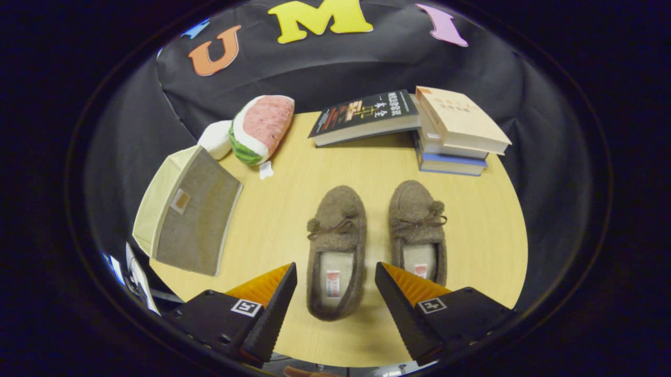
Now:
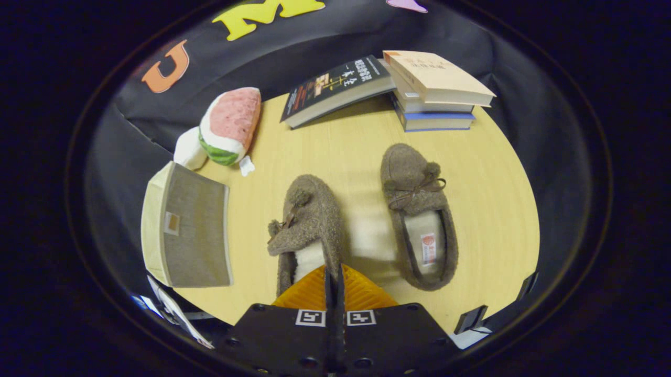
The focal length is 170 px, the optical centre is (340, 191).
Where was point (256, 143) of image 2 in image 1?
[280, 152]
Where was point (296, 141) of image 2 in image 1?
[318, 159]
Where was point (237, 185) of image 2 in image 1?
[251, 185]
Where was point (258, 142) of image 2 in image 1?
[282, 151]
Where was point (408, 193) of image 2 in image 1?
[411, 225]
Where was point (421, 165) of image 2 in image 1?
[427, 202]
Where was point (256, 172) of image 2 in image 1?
[273, 178]
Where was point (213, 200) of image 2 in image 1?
[225, 192]
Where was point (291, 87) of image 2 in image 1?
[325, 106]
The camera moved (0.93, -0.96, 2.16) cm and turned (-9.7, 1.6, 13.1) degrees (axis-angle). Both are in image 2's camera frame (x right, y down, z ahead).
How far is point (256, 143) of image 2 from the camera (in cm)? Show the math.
Match in image 1: (280, 152)
Lens distortion: too large to triangulate
Depth by eye ≈ 39.2 cm
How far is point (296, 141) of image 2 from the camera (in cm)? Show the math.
Match in image 1: (318, 159)
Lens distortion: too large to triangulate
Depth by eye ≈ 36.1 cm
